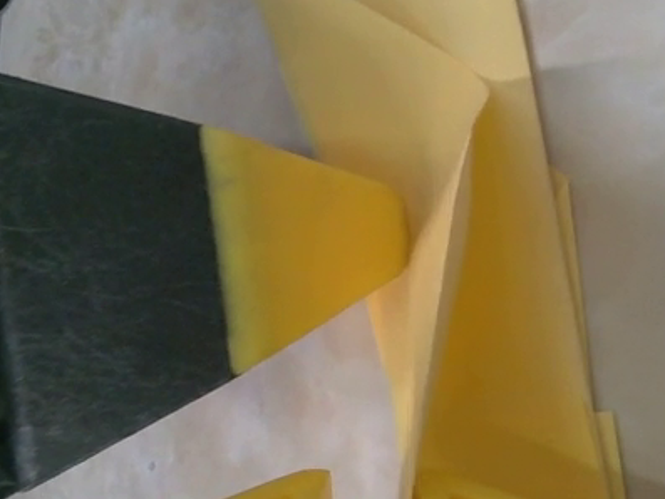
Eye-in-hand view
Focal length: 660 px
### Quick one: depth of the paper sheet at (503,312)?
About 10.9cm.

### From this vantage point, how far off is the surface at (195,131)?
About 8.5cm.

### How far does the surface at (630,174) lie from the point of view of this shot?
About 9.5cm.

### Is the surface at (618,169) nearer the camera than the surface at (226,491), or is it the reverse?
The surface at (618,169).

### Is the surface at (406,374) less than 20cm out from the lens?
Yes.

